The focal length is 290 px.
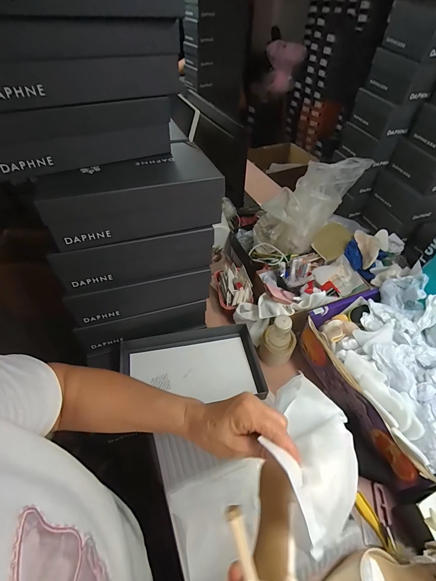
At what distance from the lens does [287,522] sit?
0.287m

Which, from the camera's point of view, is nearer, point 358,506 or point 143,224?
point 143,224

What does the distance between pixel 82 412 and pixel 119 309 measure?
0.290 meters

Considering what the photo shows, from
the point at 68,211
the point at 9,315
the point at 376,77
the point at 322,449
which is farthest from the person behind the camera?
the point at 9,315

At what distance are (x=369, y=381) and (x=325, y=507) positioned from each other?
37.1cm

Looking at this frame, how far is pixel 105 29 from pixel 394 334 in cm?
79.1

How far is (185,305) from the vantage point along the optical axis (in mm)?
688

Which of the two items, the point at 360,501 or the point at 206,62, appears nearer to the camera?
the point at 360,501

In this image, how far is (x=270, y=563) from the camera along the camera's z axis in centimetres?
26.7

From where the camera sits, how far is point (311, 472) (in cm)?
29.8

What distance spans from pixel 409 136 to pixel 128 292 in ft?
3.147

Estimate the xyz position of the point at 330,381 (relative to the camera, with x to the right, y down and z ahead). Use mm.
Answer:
(273, 221, 699)

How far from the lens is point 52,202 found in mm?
438

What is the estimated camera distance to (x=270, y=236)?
89.4 centimetres

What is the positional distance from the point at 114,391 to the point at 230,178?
98.2 centimetres

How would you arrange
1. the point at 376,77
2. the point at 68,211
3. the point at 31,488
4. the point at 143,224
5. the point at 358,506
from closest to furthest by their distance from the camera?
the point at 31,488, the point at 68,211, the point at 143,224, the point at 358,506, the point at 376,77

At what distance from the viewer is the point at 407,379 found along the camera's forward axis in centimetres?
60.3

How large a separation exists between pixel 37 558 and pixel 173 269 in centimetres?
45.7

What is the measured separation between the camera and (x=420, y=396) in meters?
0.580

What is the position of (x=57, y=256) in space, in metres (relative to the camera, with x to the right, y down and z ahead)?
(-0.274, -0.058, 0.498)

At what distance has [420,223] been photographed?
37.47 inches

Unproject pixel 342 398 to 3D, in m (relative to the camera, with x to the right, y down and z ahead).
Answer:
(0.289, 0.251, 0.673)

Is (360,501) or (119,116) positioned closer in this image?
(119,116)
